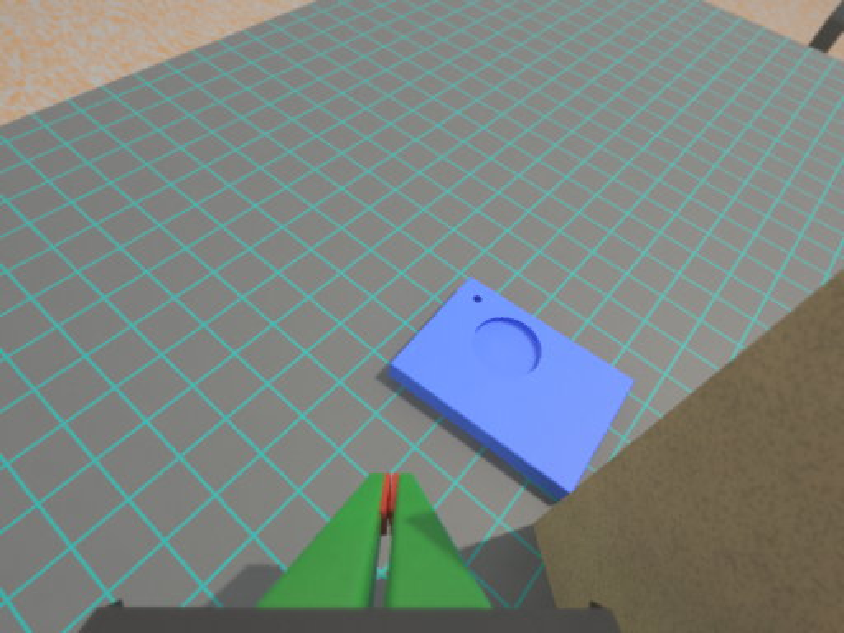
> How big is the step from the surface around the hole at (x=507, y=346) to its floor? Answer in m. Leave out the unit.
0.004
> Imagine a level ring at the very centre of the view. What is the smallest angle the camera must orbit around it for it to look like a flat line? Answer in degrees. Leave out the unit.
55
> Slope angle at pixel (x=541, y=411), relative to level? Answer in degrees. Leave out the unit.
0
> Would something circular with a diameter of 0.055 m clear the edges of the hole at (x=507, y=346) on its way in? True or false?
False.
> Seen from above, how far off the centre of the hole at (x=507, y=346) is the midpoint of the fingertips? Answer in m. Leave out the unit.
0.094
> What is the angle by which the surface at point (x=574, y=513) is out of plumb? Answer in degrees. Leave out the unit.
0
